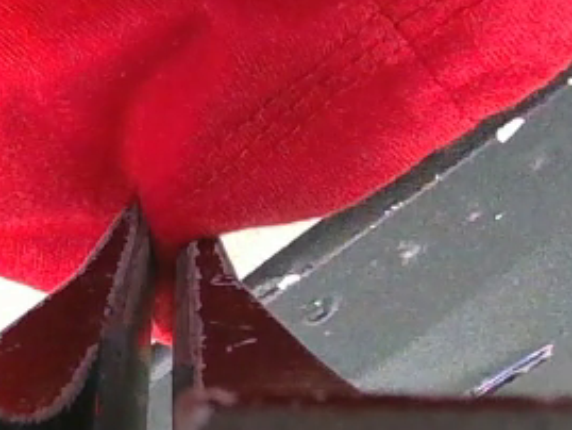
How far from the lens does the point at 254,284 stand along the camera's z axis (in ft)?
0.563

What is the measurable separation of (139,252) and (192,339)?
1.44 inches

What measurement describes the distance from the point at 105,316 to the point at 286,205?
0.046 meters

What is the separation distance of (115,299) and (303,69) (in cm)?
4.3

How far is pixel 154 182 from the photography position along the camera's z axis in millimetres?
130

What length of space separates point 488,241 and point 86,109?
90mm

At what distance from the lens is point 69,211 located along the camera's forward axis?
13.4 centimetres

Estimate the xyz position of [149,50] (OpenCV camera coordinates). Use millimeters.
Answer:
(-20, -24, 119)

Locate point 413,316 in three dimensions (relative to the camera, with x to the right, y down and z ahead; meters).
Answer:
(0.027, 0.021, 0.187)

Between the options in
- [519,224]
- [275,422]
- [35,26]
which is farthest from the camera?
[519,224]

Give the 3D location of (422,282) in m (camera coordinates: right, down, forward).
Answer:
(0.028, 0.014, 0.180)

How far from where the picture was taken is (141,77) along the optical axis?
12.3 cm

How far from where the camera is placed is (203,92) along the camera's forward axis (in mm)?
121

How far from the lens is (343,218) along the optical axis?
0.163 m

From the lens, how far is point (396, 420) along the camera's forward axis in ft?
0.112

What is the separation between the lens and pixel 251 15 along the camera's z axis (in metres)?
0.116

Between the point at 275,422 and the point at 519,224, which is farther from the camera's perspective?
the point at 519,224

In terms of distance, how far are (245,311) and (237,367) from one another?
0.67 inches

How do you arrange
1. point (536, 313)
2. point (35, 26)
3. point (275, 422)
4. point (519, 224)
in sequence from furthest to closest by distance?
point (536, 313) > point (519, 224) > point (35, 26) > point (275, 422)

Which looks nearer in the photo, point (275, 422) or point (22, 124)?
point (275, 422)

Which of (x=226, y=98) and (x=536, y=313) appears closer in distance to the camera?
(x=226, y=98)

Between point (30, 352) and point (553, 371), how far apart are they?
157 millimetres

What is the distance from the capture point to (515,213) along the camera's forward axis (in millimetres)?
171
